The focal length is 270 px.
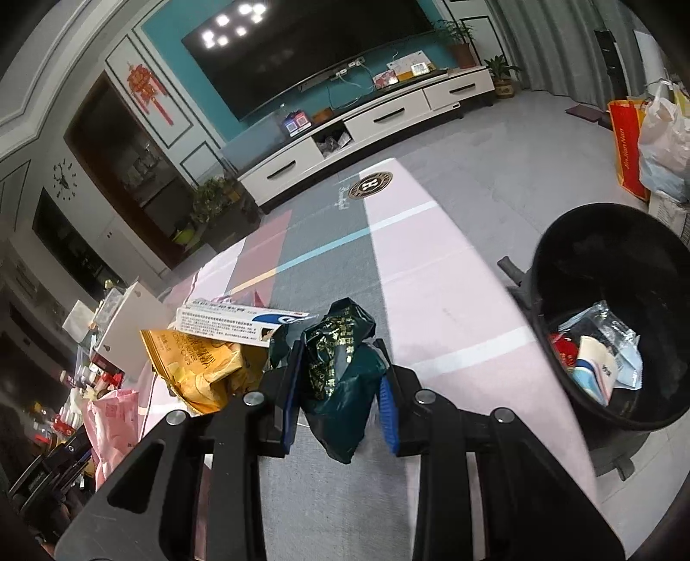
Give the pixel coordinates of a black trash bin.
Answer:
[613, 319]

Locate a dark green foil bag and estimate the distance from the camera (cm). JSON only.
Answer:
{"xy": [341, 380], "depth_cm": 9.7}

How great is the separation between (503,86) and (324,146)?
1.600 meters

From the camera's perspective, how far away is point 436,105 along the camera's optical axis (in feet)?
4.869

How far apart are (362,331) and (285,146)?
1806 mm

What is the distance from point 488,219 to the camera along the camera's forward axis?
0.824 meters

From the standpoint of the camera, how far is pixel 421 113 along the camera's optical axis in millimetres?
1527

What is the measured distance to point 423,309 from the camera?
22.6cm

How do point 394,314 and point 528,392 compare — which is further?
point 394,314

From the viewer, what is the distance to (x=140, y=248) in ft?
7.755

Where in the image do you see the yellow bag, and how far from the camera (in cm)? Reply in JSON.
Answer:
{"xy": [194, 367], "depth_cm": 20.8}

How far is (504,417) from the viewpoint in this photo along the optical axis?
0.062 m

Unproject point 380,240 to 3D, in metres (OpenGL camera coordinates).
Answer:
(0.046, 0.047, -0.320)

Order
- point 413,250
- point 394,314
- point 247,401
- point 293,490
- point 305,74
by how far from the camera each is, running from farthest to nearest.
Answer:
point 305,74 → point 413,250 → point 394,314 → point 293,490 → point 247,401

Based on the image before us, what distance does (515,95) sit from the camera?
1481mm

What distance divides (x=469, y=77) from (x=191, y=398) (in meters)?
2.203

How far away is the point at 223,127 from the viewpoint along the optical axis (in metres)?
1.706

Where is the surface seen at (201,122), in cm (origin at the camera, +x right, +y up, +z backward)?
(-112.5, 125.7, -164.0)

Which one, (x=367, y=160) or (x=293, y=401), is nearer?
(x=293, y=401)

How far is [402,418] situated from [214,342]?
8.78 inches
